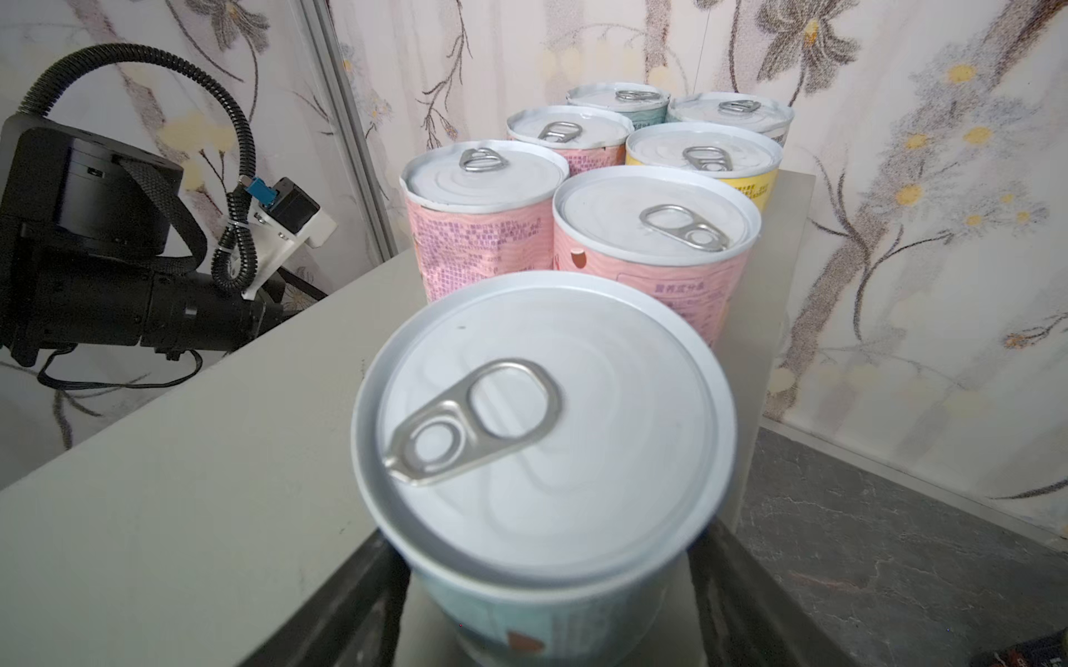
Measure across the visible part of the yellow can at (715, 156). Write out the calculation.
Real size ≈ 7.7 cm
Opposite edges: (638, 130), (776, 177)
Size in the image = √((776 − 638)² + (177 − 130)²) = 146 px
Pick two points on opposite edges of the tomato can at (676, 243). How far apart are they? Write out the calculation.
Real size ≈ 7.6 cm
Opposite edges: (561, 186), (740, 275)
Size in the image = √((740 − 561)² + (275 − 186)²) = 200 px
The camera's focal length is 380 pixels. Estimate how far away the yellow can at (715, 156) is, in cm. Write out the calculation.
Distance from the camera = focal length × real size / size in the image = 380 × 7.7 / 146 = 20.0 cm
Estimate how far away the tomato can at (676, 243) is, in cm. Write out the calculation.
Distance from the camera = focal length × real size / size in the image = 380 × 7.6 / 200 = 14.4 cm
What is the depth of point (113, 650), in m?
0.095
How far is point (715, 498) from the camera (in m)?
0.065
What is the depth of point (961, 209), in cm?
37.0
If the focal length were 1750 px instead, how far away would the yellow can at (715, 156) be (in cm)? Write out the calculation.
Distance from the camera = focal length × real size / size in the image = 1750 × 7.7 / 146 = 92.3 cm
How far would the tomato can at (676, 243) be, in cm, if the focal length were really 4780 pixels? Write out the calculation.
Distance from the camera = focal length × real size / size in the image = 4780 × 7.6 / 200 = 181.6 cm
